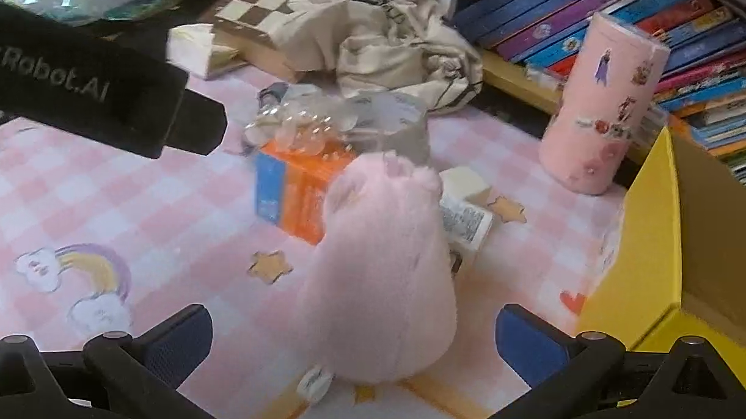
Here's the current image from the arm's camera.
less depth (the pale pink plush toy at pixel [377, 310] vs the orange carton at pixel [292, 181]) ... The pale pink plush toy
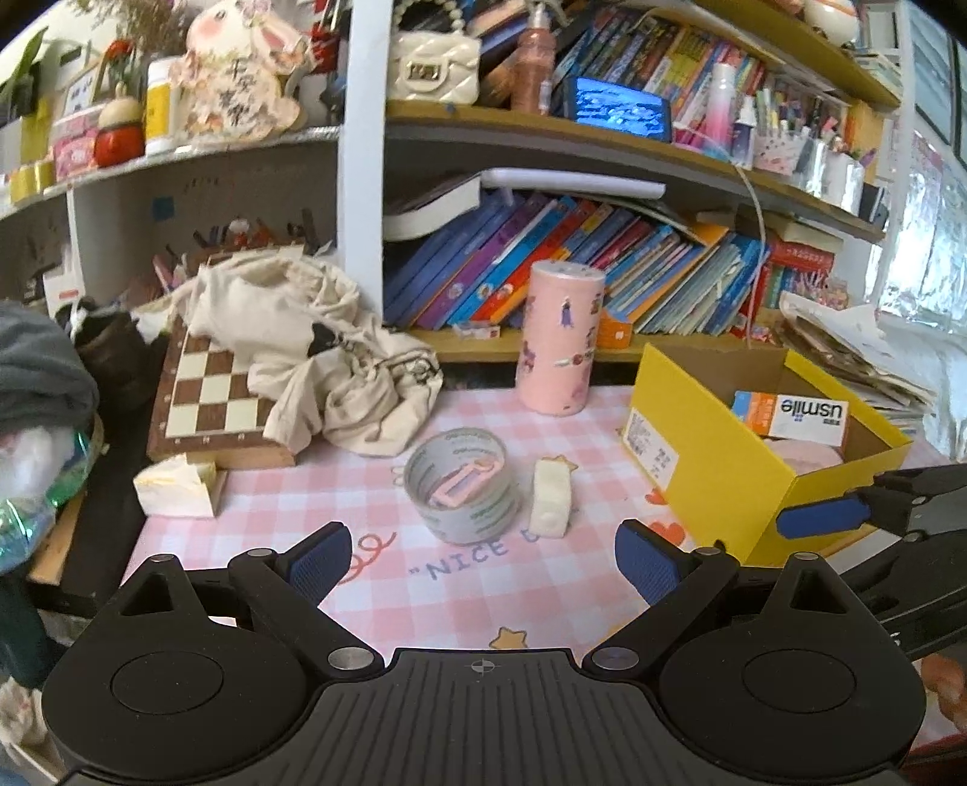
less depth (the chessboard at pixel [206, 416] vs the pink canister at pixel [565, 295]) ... The chessboard
